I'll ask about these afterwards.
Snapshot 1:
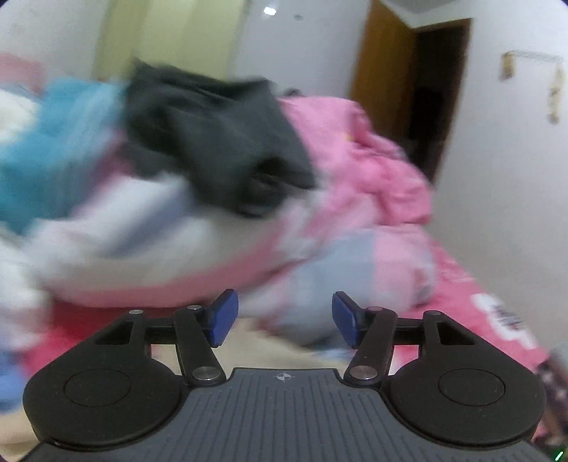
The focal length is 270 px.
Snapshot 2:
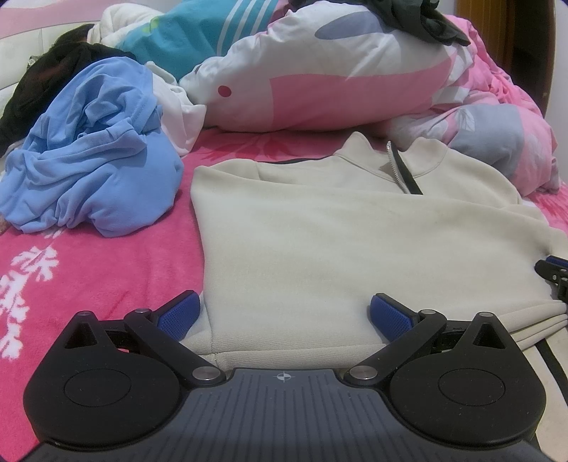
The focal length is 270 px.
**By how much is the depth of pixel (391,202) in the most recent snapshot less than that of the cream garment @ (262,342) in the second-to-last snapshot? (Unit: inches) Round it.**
5 inches

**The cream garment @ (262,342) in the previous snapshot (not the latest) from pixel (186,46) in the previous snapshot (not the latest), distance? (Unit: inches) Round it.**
77 inches

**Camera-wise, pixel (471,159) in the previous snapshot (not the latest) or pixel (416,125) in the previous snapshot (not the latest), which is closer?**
pixel (471,159) in the previous snapshot (not the latest)

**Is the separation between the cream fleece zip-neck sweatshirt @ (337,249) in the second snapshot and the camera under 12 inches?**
yes

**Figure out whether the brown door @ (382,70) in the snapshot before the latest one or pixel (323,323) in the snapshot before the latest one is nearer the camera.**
pixel (323,323) in the snapshot before the latest one

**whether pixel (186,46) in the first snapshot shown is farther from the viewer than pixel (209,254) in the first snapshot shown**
yes

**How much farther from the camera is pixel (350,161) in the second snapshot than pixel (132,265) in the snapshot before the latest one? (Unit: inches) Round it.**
2 inches

